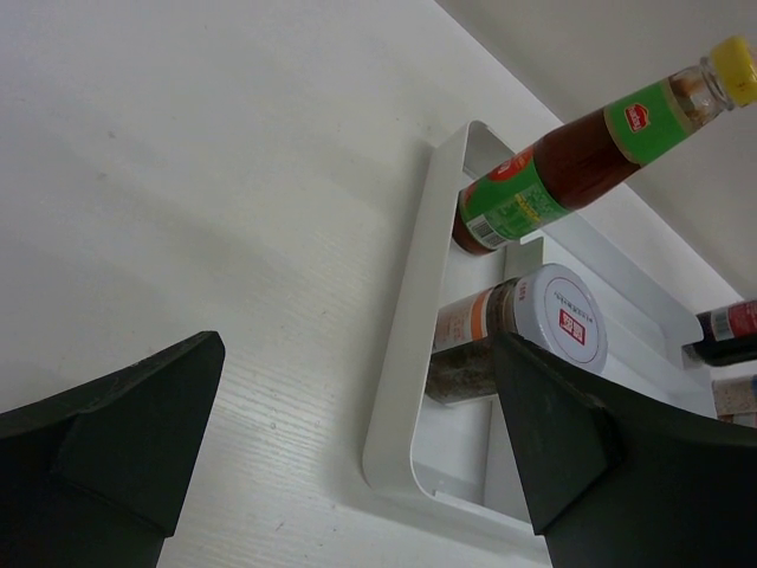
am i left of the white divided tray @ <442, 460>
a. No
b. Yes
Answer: b
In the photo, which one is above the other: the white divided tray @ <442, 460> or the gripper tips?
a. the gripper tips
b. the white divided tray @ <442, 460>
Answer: a
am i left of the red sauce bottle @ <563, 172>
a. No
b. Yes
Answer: b
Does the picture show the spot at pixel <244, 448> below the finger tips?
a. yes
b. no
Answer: a
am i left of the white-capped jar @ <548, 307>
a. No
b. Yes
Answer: b
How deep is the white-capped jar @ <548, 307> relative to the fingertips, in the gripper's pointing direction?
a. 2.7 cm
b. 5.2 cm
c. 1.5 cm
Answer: b
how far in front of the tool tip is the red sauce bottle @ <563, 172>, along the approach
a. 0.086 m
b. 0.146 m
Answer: b
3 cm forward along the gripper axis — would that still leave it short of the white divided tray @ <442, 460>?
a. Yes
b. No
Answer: b
